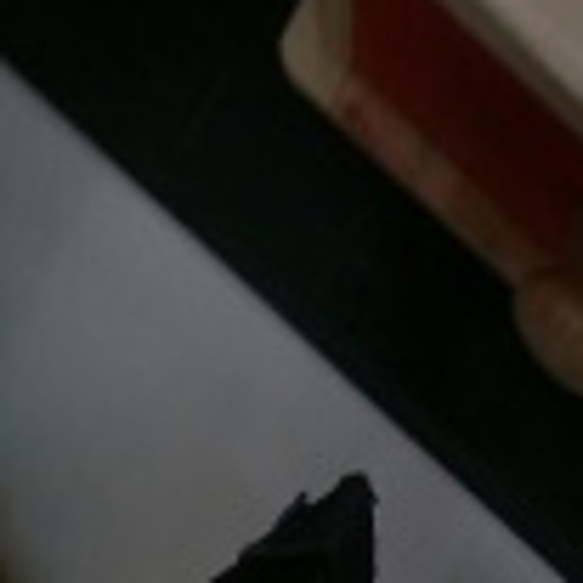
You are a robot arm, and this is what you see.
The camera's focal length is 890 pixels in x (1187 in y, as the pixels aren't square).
When you look at this photo, can you tell me which of the two, the small round wooden handle near (x=580, y=342) or point (x=121, y=161), is positioned farther away from the camera that took it?

Point (x=121, y=161).

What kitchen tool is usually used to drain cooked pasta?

A colander

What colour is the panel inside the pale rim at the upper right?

The panel is dark red.

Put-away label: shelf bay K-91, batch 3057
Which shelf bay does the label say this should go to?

Bay K-91

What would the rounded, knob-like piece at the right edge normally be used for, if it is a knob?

A knob like that is normally gripped to pull something open or push it shut.

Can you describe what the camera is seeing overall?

The view is dim and blurry, with a plain pale grey surface at the lower left and a wide black band running diagonally beside it. At the upper right is part of a boxy object with a pale rim, and a rounded brownish shape pokes in at the right edge. A dark, jagged shape, probably part of the gripper, sticks up from the bottom.

